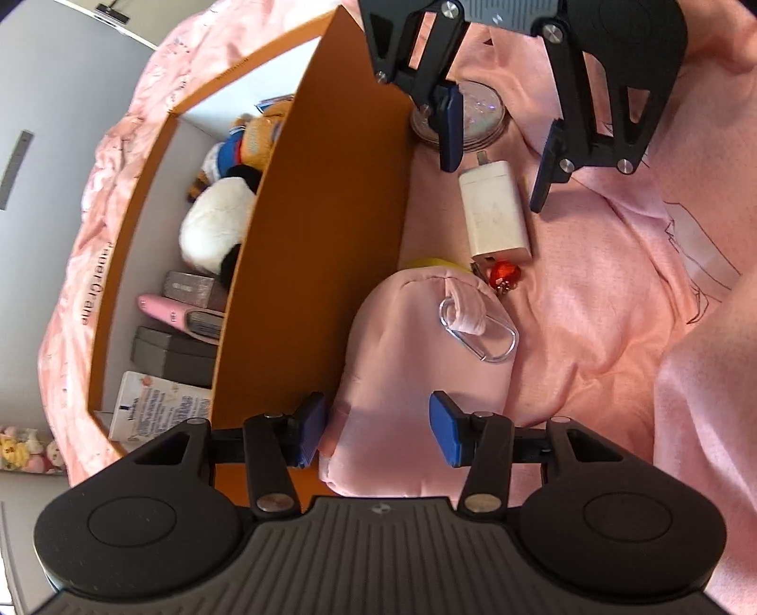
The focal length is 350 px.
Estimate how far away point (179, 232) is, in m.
0.290
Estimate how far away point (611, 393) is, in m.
0.148
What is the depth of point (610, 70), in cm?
7.6
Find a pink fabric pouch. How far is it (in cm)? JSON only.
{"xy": [417, 369], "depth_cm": 15.1}
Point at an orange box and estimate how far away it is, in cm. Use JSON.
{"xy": [331, 213], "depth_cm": 16.2}
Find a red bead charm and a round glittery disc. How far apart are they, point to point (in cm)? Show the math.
Red bead charm: at (506, 275), depth ≈ 18.0 cm
Round glittery disc: at (478, 118), depth ≈ 20.3 cm
Offset in the image plane ≈ 10.9 cm
Depth offset = 20.3 − 18.0 = 2.3 cm
Straight-line distance = √(offset in the image plane² + depth offset²) = √(10.9² + 2.3²) = 11.1 cm
